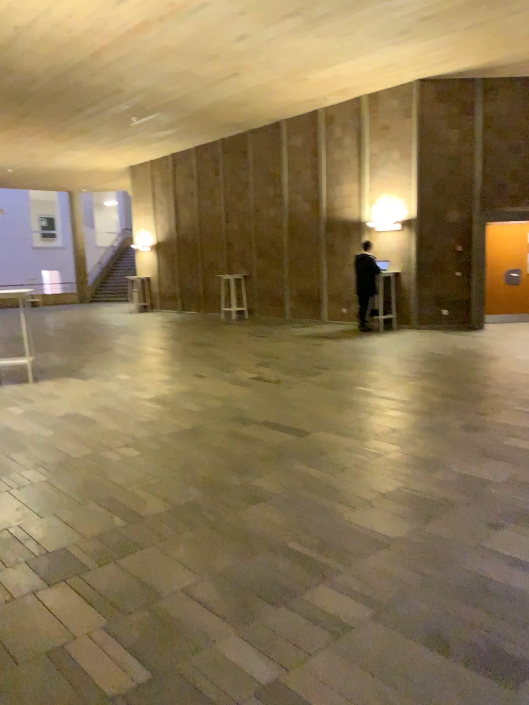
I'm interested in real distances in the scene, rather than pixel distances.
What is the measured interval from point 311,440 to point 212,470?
988 millimetres

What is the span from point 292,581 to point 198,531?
28.4 inches

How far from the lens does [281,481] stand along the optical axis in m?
3.83

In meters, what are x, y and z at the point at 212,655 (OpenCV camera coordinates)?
(-0.19, 1.13, 2.14)

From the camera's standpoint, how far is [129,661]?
2.12 meters

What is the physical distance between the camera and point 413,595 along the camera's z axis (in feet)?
8.19

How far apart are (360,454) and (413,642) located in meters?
2.19

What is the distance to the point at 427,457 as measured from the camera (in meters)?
4.23

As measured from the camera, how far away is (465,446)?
445cm

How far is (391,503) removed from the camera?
11.3 feet

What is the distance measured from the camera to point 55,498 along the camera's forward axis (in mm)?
3680

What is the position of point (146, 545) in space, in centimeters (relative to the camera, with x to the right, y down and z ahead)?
(-61, 104, 304)

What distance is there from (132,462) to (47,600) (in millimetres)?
1781

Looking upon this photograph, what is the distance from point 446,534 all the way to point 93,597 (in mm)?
1770

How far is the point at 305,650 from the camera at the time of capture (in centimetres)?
214

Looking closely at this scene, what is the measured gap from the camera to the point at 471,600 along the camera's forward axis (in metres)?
2.46

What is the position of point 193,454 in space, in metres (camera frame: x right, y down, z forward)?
(-0.54, 0.84, 4.48)
